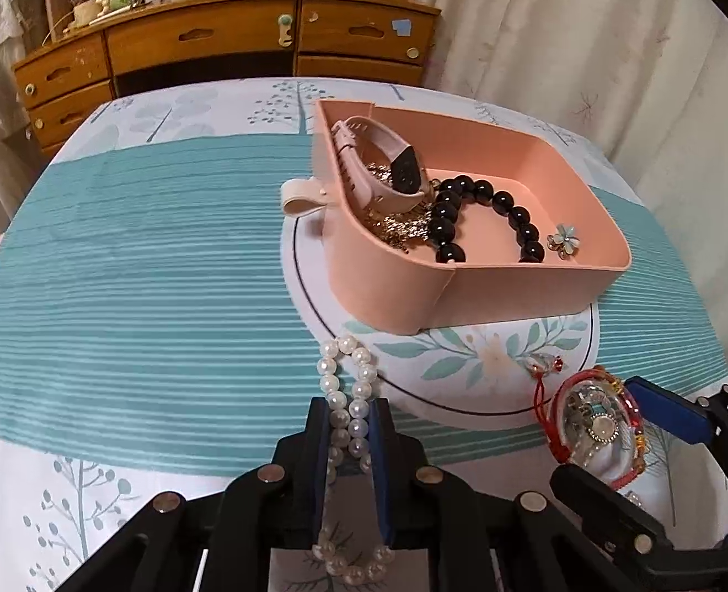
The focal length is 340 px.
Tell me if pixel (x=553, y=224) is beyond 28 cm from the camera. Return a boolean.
False
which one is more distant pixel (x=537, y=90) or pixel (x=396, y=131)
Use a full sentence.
Of pixel (x=537, y=90) and pixel (x=396, y=131), the more distant from the viewpoint is pixel (x=537, y=90).
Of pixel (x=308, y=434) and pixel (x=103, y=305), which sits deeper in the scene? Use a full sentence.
Between pixel (x=308, y=434) and pixel (x=103, y=305), the more distant from the lens is pixel (x=103, y=305).
